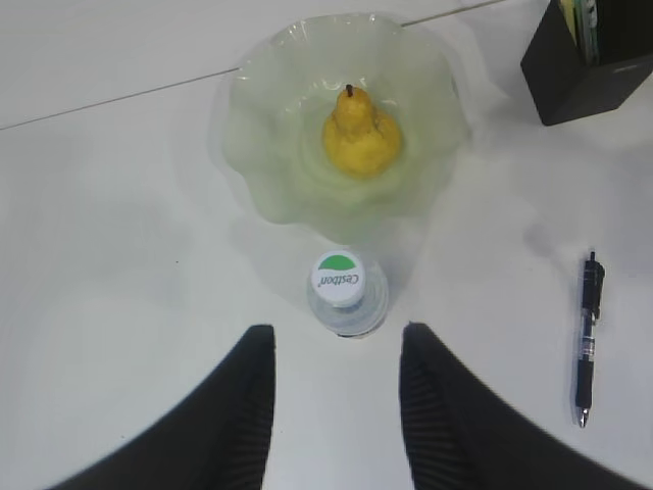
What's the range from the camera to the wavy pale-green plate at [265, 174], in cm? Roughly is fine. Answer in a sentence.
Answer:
In camera coordinates, the wavy pale-green plate at [265, 174] has a depth of 46 cm.
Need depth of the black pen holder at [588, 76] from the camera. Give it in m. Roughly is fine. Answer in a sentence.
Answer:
Measured from the camera, the black pen holder at [588, 76] is 0.40 m away.
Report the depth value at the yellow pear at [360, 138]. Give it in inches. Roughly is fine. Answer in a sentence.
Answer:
The distance between the lens and the yellow pear at [360, 138] is 17 in.
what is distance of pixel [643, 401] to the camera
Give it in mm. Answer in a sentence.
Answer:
Pixel [643, 401] has a depth from the camera of 417 mm.
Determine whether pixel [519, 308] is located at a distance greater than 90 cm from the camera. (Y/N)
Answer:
N.
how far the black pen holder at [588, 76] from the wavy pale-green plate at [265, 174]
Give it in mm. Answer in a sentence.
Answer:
From the black pen holder at [588, 76] to the wavy pale-green plate at [265, 174] it is 278 mm.
